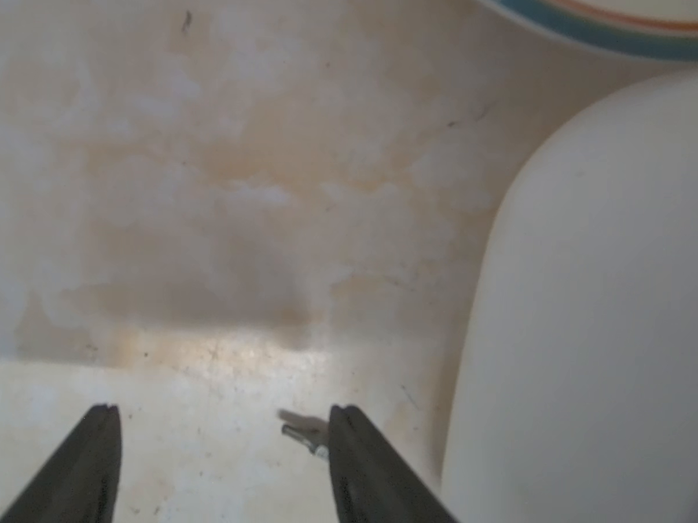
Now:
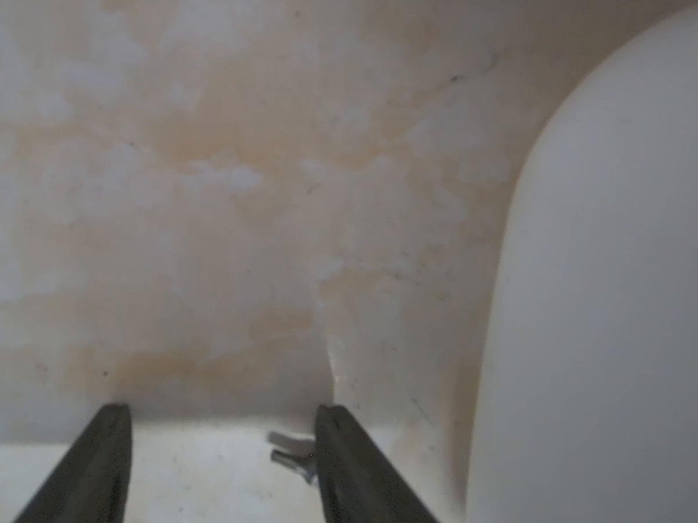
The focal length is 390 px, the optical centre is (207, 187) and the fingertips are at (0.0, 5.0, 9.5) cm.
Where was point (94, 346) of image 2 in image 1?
[138, 330]
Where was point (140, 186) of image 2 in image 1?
[188, 198]
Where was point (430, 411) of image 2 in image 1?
[416, 397]
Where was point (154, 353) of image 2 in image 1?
[188, 339]
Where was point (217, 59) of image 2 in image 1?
[260, 97]
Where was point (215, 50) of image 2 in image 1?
[259, 90]
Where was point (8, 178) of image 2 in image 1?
[77, 186]
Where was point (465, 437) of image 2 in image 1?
[444, 421]
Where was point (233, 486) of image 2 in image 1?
[247, 454]
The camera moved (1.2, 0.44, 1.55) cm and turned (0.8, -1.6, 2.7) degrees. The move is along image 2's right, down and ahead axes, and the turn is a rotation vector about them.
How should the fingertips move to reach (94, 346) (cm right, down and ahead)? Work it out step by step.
Same point in image 1: (138, 330)
Lens distortion: small
Corrected for the turn = (138, 330) rotated by (-0.8, 1.6, -2.7) degrees = (156, 338)
Disparity in x = 156 - 94 = 62 px
Pixels from centre = 156 - 207 = -51 px
Depth = (focal length * move right - pixels from centre * move ahead) / disparity = (390 * 1.2 - (-51) * 1.55) / 62 = (468 - (-79.05)) / 62 = 547.05 / 62 = 8.8 cm
Right of the camera ≈ -2.6 cm
Down from the camera ≈ 3.4 cm
From the fingertips = (right, down, depth) - fingertips = (-2.6, 3.4, 8.8) - (0.0, 5.0, 9.5) = (-2.6, -1.6, -0.7) cm
Would closing now pinch that exact spot? no
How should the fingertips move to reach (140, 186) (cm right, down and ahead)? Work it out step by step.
Same point in image 1: (188, 198)
Lens distortion: small
Corrected for the turn = (188, 198) rotated by (-0.8, 1.6, -2.7) degrees = (200, 204)
Disparity in x = 200 - 140 = 60 px
Pixels from centre = 200 - 207 = -7 px
Depth = (focal length * move right - pixels from centre * move ahead) / disparity = (390 * 1.2 - (-7) * 1.55) / 60 = (468 - (-10.85)) / 60 = 478.85 / 60 = 8.0 cm
Right of the camera = (x - centre x) * depth / focal length = (140 - 207) * 8.0 / 390 = -1.4 cm
Down from the camera = (y - centre y) * depth / focal length = (186 - 187) * 8.0 / 390 = 0.0 cm
From the fingertips = (right, down, depth) - fingertips = (-1.4, 0.0, 8.0) - (0.0, 5.0, 9.5) = (-1.4, -5.0, -1.5) cm
Would closing now pinch that exact spot? no
